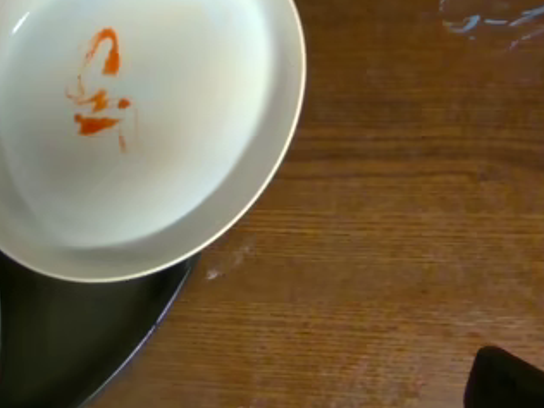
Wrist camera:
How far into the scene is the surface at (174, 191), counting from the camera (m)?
0.259 m
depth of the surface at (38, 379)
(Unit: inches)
10.2 in
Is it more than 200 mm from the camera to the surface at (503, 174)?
yes
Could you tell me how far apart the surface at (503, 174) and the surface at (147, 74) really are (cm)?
18.0 cm
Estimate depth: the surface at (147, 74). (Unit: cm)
27.4 cm
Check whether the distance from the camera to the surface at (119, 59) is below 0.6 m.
yes
